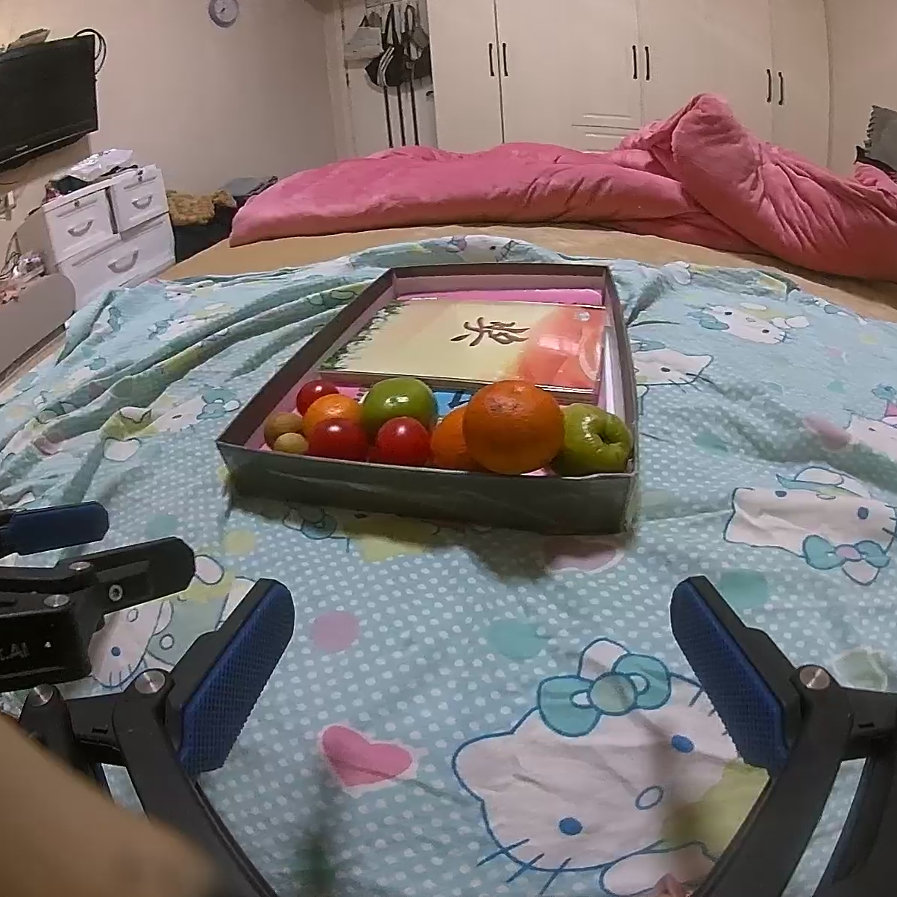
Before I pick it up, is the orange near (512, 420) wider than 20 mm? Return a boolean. True
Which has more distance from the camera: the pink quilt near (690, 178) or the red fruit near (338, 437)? The pink quilt.
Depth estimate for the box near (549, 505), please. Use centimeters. 19.9 cm.
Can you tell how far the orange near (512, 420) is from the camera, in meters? 0.179 m.
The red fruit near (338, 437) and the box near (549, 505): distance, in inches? 4.2 in.
